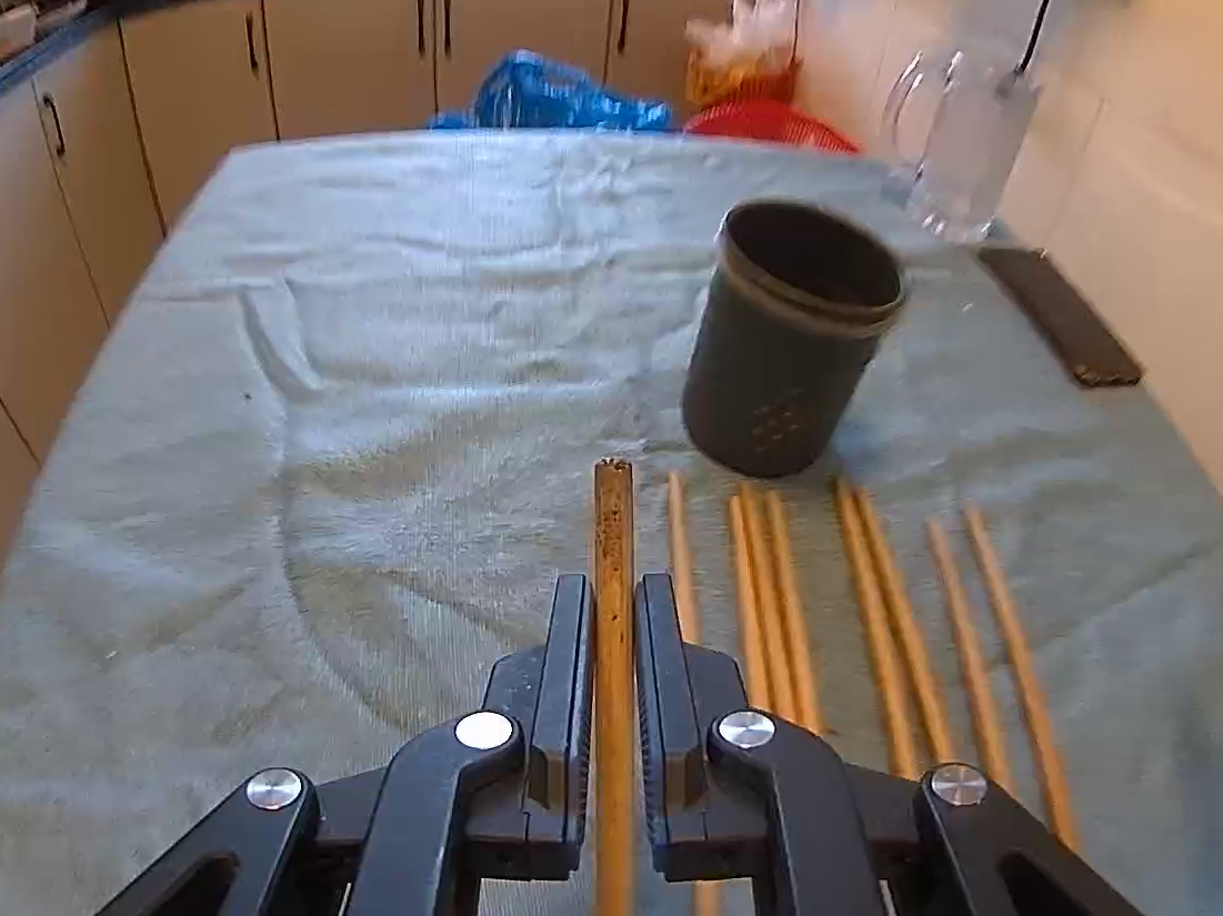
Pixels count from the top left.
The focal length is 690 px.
With respect to the picture, does the dark cup head down or up to reach the blue plastic bag at 531,92?
A. up
B. down
Answer: A.
Is the dark cup slimmer than 0.091 m?
A. Yes
B. No
Answer: A.
Relative to the blue plastic bag at 531,92, which way is the dark cup in the photo: right or left?
A. left
B. right
Answer: B.
For the dark cup to reach the blue plastic bag at 531,92, which depth direction relative to the camera is needed: farther or closer?
A. closer
B. farther
Answer: B.
